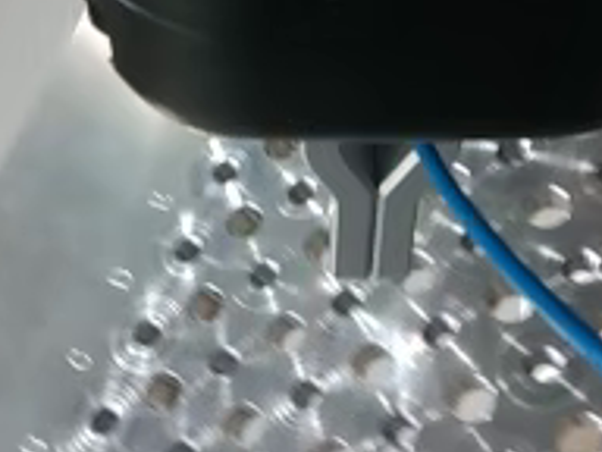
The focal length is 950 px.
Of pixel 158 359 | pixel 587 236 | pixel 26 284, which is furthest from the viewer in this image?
pixel 26 284

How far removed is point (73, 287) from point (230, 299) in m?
0.040

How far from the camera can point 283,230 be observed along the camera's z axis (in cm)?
20.3

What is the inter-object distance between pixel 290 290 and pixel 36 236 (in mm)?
68

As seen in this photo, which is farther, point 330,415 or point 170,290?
point 170,290

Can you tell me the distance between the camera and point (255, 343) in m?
0.194

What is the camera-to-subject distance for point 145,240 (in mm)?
214

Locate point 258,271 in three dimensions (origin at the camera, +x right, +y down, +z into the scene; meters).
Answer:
(-0.009, 0.010, 0.201)

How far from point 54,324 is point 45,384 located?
0.045 feet

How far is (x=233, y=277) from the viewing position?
202mm

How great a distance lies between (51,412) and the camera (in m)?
0.204

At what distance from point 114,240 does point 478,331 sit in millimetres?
86

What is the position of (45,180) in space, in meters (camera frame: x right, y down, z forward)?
(-0.062, -0.011, 0.232)

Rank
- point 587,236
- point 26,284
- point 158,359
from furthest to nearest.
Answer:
point 26,284
point 158,359
point 587,236

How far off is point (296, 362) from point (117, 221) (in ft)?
0.191

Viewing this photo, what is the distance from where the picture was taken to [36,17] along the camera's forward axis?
0.850 feet

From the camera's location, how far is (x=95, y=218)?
0.222m

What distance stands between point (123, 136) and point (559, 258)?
107 millimetres

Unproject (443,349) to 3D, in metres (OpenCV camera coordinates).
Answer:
(0.027, 0.023, 0.180)

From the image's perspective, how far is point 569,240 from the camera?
0.180 metres

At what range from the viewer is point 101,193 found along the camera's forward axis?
22.4 cm
